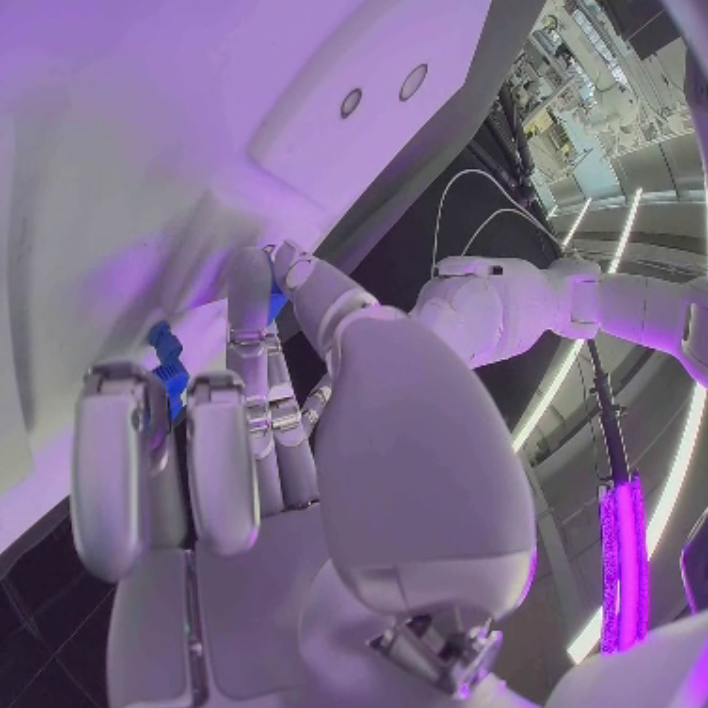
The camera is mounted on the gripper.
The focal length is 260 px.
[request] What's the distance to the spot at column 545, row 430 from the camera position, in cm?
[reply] 256.0
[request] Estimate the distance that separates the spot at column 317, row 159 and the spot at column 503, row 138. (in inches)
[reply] 28.6
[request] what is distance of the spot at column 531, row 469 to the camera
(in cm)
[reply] 244.2
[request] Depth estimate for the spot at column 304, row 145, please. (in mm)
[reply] 92
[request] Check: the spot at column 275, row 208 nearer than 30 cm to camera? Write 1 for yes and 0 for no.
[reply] 1
